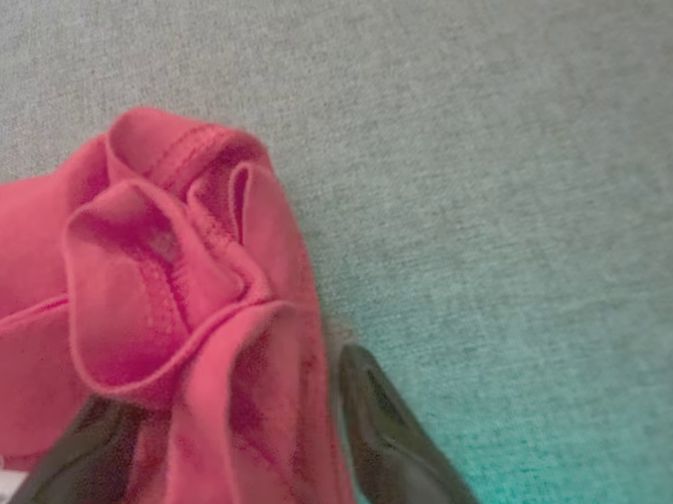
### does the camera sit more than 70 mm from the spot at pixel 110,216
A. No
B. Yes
B. Yes

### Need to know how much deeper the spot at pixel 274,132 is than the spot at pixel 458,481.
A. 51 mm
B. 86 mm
A. 51 mm

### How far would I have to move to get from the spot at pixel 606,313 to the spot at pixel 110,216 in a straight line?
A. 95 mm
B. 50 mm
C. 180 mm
A. 95 mm

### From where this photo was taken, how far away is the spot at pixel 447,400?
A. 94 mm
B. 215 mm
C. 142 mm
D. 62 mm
A. 94 mm

